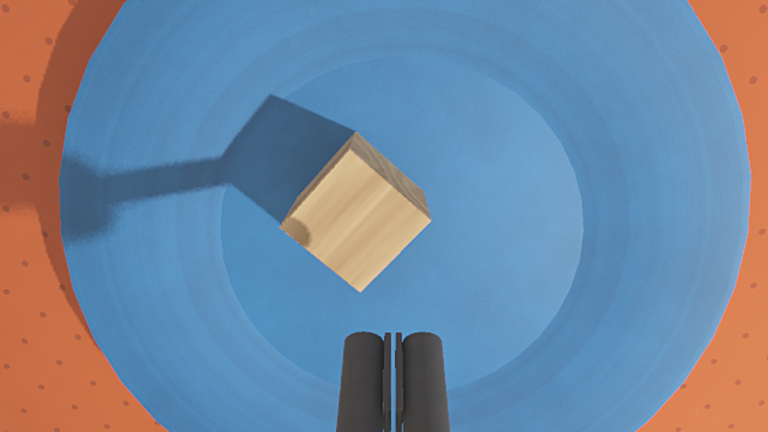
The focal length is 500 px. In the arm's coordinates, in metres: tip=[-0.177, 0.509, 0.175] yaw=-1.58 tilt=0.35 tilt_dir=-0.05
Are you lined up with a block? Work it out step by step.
Block: pixel (358, 213)
Where the gripper would land: (391, 237)
Error right in the image ≈ -0.011 m
Error up in the image ≈ 0.023 m
Image right, in the arm's axes = (cos(yaw), sin(yaw)) = (cos(-1.58), sin(-1.58)) = (-0.009, -1.000)
Image up, in the arm's axes = (-sin(yaw), cos(yaw)) = (1.000, -0.009)
Move = error right × image right + error up × image up = -0.011 × (-0.009, -1.000) + 0.023 × (1.000, -0.009) = (0.023, 0.011) m
Target = tip + move = (-0.177, 0.509) + (0.023, 0.011) = (-0.154, 0.520) m
Length of the move = √(0.023² + 0.011²) = 0.025 m
Lined up (within 0.02 m)? 0.025 ≥ 0.02, so no
